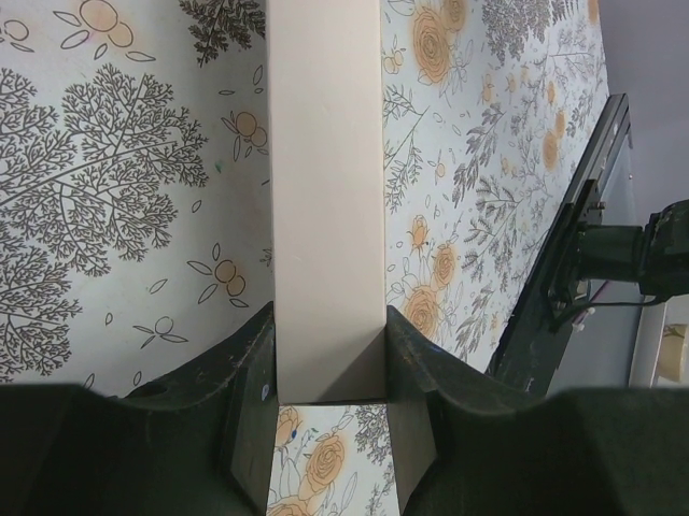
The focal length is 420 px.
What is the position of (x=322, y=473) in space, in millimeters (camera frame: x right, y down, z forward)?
(-7, 110, 218)

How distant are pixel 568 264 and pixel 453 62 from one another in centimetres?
28.3

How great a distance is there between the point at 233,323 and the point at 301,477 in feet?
0.302

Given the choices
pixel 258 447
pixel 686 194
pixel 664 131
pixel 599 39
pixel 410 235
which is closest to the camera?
pixel 258 447

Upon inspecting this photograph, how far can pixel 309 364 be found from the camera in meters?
0.120

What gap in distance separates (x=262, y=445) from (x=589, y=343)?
23.57 inches

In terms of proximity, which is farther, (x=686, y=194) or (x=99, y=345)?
(x=686, y=194)

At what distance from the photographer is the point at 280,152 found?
0.117m

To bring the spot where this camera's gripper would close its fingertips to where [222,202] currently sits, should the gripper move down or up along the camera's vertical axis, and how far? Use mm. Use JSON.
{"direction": "up", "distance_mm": 42}

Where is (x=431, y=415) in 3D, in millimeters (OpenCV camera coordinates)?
(15, 25, 68)

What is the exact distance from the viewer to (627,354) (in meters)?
0.755

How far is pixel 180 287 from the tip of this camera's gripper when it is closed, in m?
0.058

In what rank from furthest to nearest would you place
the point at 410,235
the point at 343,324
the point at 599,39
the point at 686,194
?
the point at 686,194
the point at 599,39
the point at 410,235
the point at 343,324

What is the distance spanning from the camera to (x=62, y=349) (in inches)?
5.18

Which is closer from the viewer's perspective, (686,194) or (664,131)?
(664,131)

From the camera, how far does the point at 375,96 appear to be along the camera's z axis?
118 millimetres

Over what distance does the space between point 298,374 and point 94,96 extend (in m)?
0.109

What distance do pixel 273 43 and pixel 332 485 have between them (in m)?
0.210

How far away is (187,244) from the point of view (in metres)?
0.159

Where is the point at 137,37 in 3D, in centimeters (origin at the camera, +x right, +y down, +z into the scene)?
(-6.7, -7.6, 14.1)

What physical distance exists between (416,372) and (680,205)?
460 millimetres

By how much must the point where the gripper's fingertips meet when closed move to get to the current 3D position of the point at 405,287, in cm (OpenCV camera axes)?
(4.4, -0.2, 11.0)

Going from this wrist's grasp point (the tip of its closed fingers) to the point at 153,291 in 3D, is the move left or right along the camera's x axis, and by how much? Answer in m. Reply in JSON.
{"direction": "left", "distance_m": 0.064}

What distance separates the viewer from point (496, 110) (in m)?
0.330

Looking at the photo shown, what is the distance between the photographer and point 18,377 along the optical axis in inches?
4.89

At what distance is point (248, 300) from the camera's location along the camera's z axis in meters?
0.179

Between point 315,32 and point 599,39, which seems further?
point 599,39
